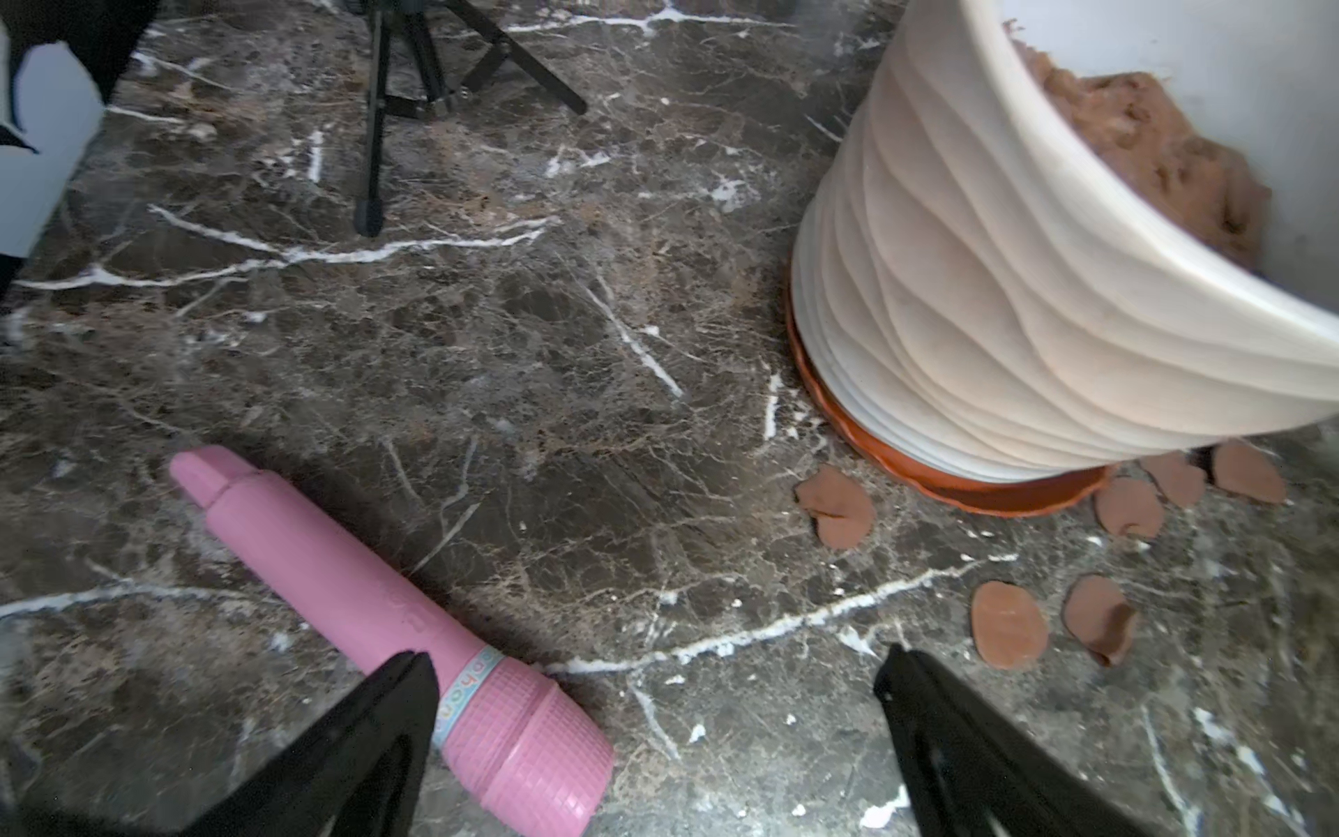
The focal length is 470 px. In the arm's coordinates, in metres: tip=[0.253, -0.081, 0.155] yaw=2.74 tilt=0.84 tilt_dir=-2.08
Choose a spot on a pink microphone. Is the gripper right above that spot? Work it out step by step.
Pink microphone: pixel (527, 754)
Spot straight below the gripper: (625, 627)
Error right in the picture ≈ -0.037 m
Error up in the picture ≈ -0.038 m
Picture right, in the arm's axes = (cos(yaw), sin(yaw)) = (cos(2.74), sin(2.74)) = (-0.920, 0.391)
Picture up, in the arm's axes = (-sin(yaw), cos(yaw)) = (-0.391, -0.920)
Move = error right × picture right + error up × picture up = -0.037 × (-0.920, 0.391) + (-0.038) × (-0.391, -0.920) = (0.049, 0.020) m
Goal = tip + move = (0.253, -0.081) + (0.049, 0.020) = (0.302, -0.061) m
Distance to move = √(0.049² + 0.020²) = 0.053 m
Lined up (within 0.02 m)? 0.053 ≥ 0.02, so no
